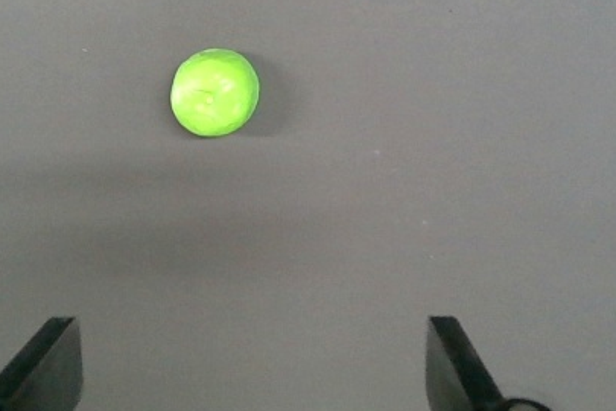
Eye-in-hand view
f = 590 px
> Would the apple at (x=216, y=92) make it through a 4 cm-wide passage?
No.
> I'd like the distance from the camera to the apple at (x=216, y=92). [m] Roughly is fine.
Approx. 0.49 m.
